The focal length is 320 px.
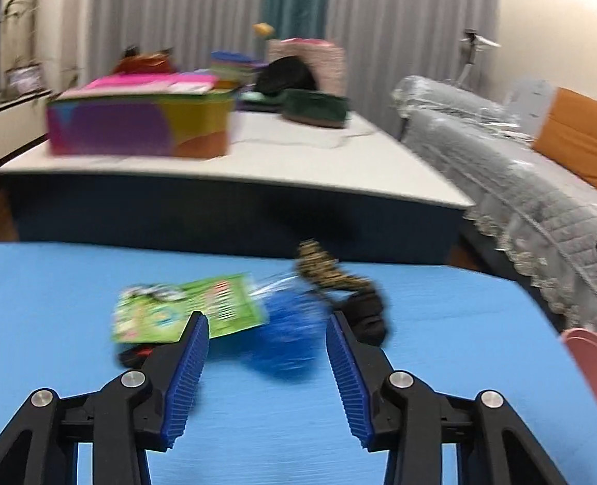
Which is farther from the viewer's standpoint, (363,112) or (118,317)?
(363,112)

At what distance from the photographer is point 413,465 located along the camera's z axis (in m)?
0.05

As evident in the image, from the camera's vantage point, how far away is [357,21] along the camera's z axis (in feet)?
5.61

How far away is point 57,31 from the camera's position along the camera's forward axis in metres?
1.08

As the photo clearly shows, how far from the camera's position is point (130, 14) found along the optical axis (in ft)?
4.87

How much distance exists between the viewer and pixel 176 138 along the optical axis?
31.1 centimetres

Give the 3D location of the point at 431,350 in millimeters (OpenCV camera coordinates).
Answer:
(129, 103, 275)

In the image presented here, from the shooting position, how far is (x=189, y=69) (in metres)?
1.78

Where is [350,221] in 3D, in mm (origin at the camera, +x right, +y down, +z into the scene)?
(56, -23, 337)

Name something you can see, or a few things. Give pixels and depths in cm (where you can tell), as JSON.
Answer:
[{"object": "colourful box", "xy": [140, 124], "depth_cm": 29.6}, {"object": "green wrapper", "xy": [186, 310]}, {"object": "blue tablecloth", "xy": [10, 367], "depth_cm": 16.8}]

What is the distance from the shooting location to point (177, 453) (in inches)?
6.45

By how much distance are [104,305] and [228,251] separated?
14.6 cm

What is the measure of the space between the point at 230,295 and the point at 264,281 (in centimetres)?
5.7

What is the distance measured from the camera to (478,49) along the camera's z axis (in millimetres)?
1639

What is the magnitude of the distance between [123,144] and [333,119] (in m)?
0.41

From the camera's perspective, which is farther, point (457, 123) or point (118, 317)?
point (457, 123)

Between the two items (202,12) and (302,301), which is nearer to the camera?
(302,301)

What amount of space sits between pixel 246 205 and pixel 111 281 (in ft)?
0.53
